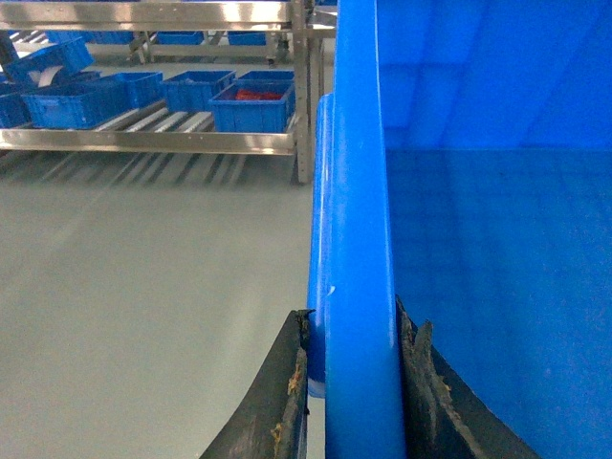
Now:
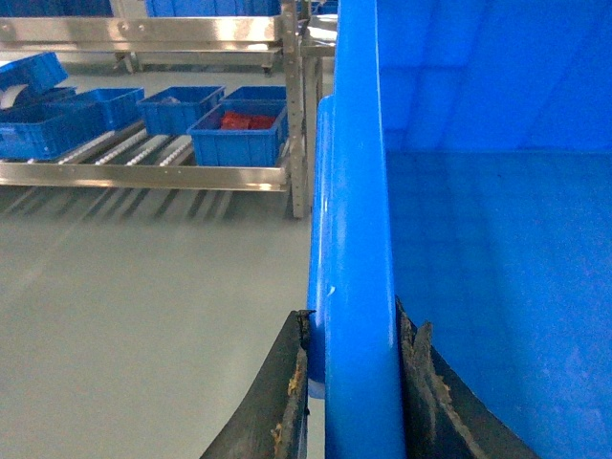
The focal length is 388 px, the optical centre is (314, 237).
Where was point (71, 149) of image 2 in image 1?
[104, 121]
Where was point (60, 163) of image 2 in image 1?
[97, 130]
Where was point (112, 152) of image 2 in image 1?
[139, 124]
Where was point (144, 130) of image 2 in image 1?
[166, 108]
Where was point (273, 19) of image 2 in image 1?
[284, 4]
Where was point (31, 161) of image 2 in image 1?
[70, 129]
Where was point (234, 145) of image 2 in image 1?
[249, 114]
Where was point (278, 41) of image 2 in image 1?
[288, 23]
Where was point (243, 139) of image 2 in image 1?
[256, 108]
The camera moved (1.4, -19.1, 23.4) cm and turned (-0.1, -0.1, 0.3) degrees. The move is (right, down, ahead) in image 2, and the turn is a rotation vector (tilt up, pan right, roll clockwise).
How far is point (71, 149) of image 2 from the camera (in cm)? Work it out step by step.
Match in image 1: (104, 121)
Lens distortion: small
With the camera's turn undone = (104, 121) rotated by (0.1, 0.1, -0.3) degrees = (104, 121)
Shift in x = 104 − 71 = 33 px
Pixels from centre = 104 − 314 = -210 px
Depth = (focal length × move right − pixels from centre × move ahead) ÷ shift = (388 × 1.4 − (-210) × 23.4) ÷ 33 = (543.2 − (-4914)) ÷ 33 = 5457.2 ÷ 33 = 165.4 cm
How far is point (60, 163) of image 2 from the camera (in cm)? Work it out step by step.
Match in image 1: (97, 130)
Lens distortion: small
With the camera's turn undone = (97, 130) rotated by (0.1, 0.1, -0.3) degrees = (97, 131)
Shift in x = 97 − 60 = 37 px
Pixels from centre = 97 − 314 = -217 px
Depth = (focal length × move right − pixels from centre × move ahead) ÷ shift = (388 × 1.4 − (-217) × 23.4) ÷ 37 = (543.2 − (-5077.8)) ÷ 37 = 5621 ÷ 37 = 151.9 cm
